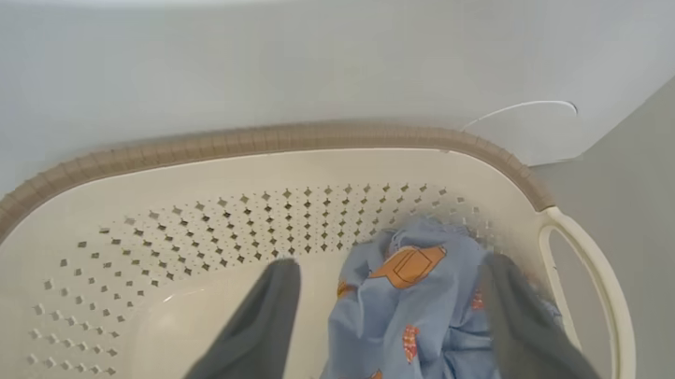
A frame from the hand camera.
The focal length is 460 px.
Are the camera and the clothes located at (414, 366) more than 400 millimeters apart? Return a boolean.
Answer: False
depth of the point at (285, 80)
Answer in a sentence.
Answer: In camera coordinates, the point at (285, 80) has a depth of 213 millimeters.
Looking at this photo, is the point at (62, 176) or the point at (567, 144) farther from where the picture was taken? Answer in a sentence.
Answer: Seen from the camera, of the point at (62, 176) and the point at (567, 144) the further one is the point at (567, 144).
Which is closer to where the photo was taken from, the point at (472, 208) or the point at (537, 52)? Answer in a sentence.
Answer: Weighing the point at (472, 208) against the point at (537, 52) for camera distance, the nearer is the point at (537, 52).
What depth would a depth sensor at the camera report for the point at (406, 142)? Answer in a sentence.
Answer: The distance from the camera to the point at (406, 142) is 264 millimeters.
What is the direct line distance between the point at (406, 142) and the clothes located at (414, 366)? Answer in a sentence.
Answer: The straight-line distance between the point at (406, 142) and the clothes located at (414, 366) is 121 millimeters.
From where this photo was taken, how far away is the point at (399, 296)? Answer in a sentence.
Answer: Along the camera's viewing axis, the point at (399, 296) is 258 millimeters out.
